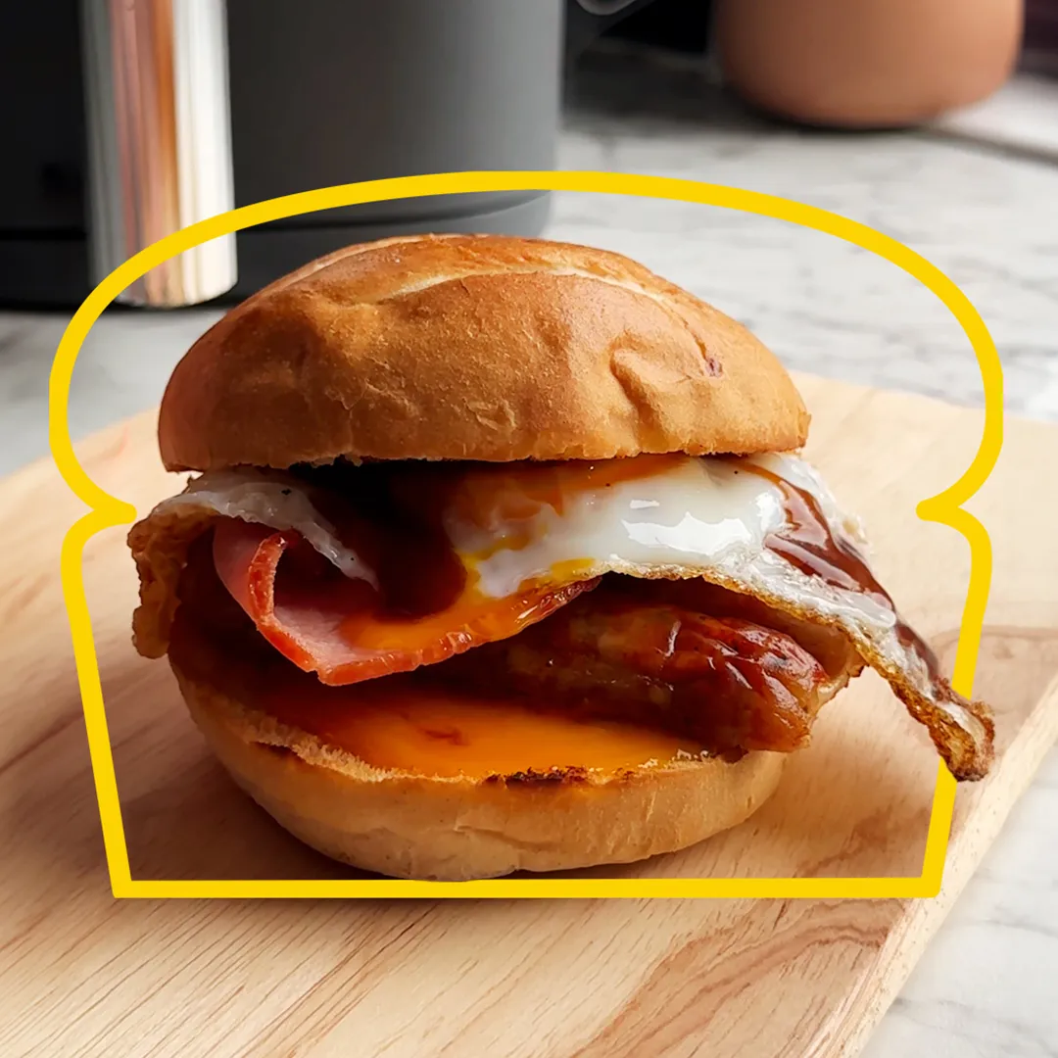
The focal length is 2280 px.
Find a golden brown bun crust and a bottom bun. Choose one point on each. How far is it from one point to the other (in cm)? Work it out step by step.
Golden brown bun crust: at (471, 361), depth ≈ 35.3 cm
Bottom bun: at (473, 808), depth ≈ 36.0 cm
Difference in the image plane ≈ 7.0 cm
Depth difference = 36.0 − 35.3 = 0.7 cm
Straight-line distance = √(difference in the image plane² + depth difference²) = √(7.0² + 0.7²) = 7.0 cm
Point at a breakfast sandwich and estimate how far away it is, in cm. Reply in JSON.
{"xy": [510, 565], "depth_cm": 36.5}
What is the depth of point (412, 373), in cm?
35.2
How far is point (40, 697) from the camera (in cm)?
42.5
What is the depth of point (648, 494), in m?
0.371
